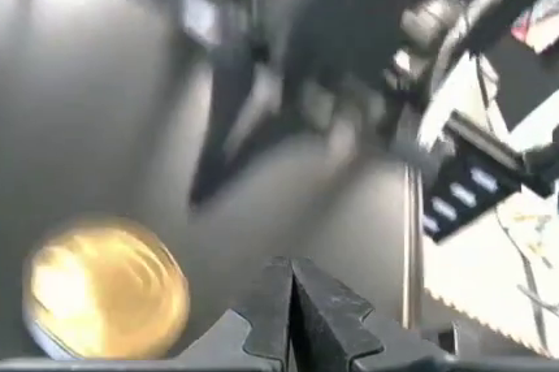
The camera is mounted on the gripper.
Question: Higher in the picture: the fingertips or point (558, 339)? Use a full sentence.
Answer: In the picture, the fingertips appear higher than point (558, 339).

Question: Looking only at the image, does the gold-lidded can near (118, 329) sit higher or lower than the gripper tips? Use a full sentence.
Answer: The gold-lidded can near (118, 329) is lower in the image.

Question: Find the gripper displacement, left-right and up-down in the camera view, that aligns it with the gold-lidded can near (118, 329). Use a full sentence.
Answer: The planar move that aligns the end effector with the gold-lidded can is 9.2 centimetres to the left and 10.4 centimetres down.

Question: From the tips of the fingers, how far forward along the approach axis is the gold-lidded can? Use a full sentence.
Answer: Projected onto the approach axis, the distance from the fingertips to the gold-lidded can comes to 11.6 centimetres.

